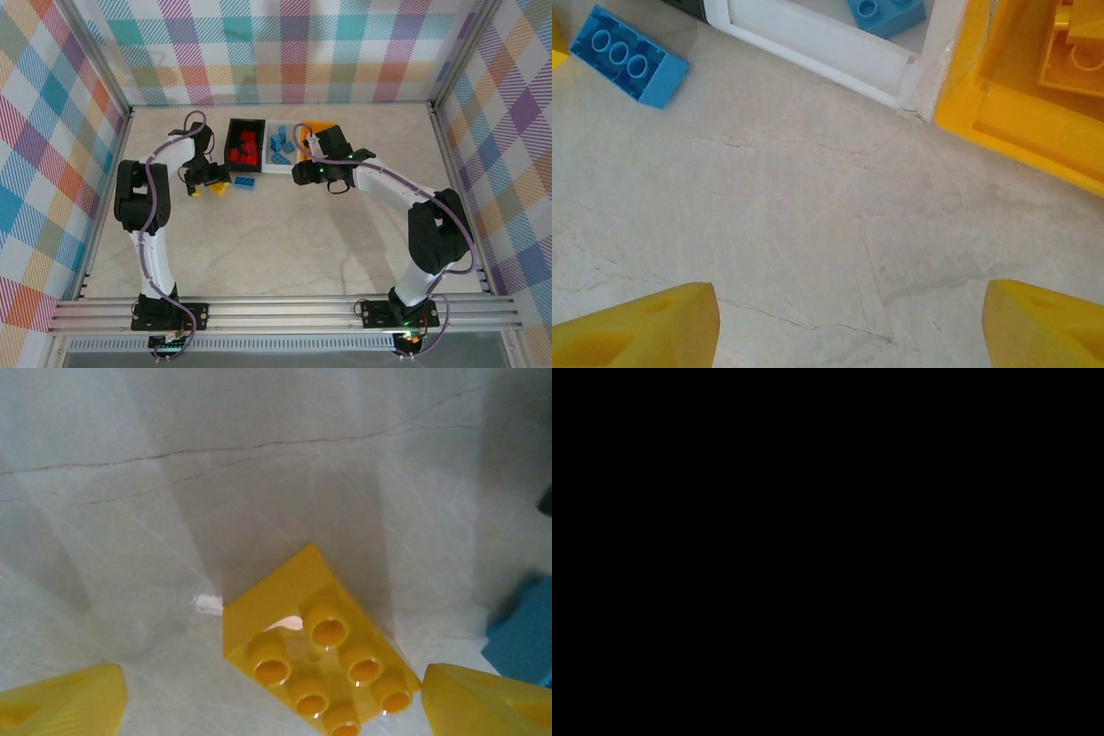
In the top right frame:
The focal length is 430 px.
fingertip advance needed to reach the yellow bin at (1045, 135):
7.2 centimetres
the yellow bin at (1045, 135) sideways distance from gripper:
right: 7.1 centimetres
